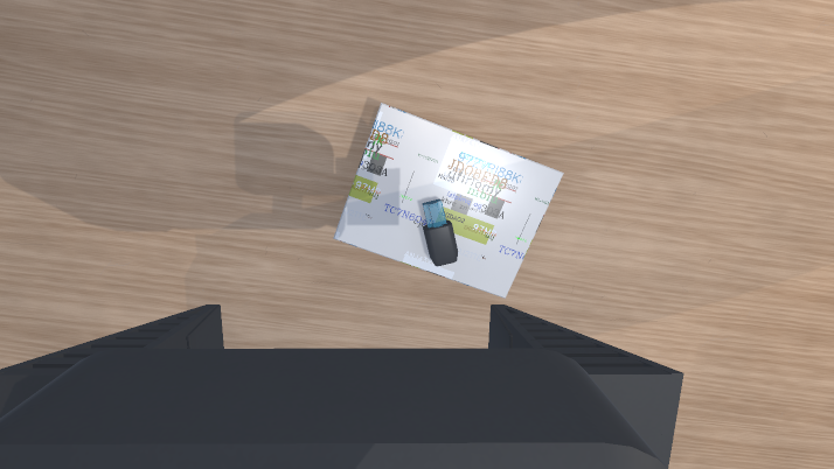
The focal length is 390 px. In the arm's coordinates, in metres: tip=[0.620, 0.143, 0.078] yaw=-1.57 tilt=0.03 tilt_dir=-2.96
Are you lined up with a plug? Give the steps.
Plug: at (439, 235)
Where the gripper would land: (370, 229)
Offset right in the image ≈ 0.043 m
Offset up in the image ≈ 0.000 m
Image right, in the arm's axes = (cos(yaw), sin(yaw)) = (cos(-1.57), sin(-1.57)) = (0.001, -1.000)
Image up, in the arm's axes = (-sin(yaw), cos(yaw)) = (1.000, 0.001)
Move = offset right * image right + offset up * image up = 0.043 * (0.001, -1.000) + 0.000 * (1.000, 0.001) = (0.000, -0.043) m
Goal = tip + move = (0.620, 0.143) + (0.000, -0.043) = (0.620, 0.100) m
Distance to move = sqrt(0.000^2 + (-0.043)^2) = 0.043 m
Lined up (within 0.02 m)? 0.043 >= 0.02, so no
